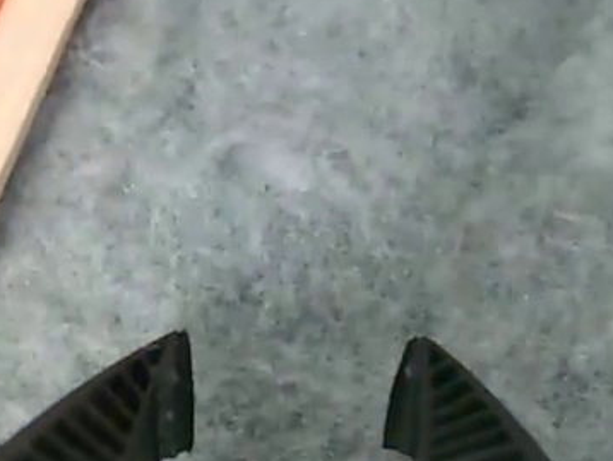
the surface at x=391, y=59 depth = 0.14 m
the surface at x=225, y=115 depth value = 0.14 m
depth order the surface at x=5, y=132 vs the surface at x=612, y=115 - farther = the surface at x=612, y=115
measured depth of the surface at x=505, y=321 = 0.15 m
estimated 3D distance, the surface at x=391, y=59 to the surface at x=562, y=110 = 0.03 m
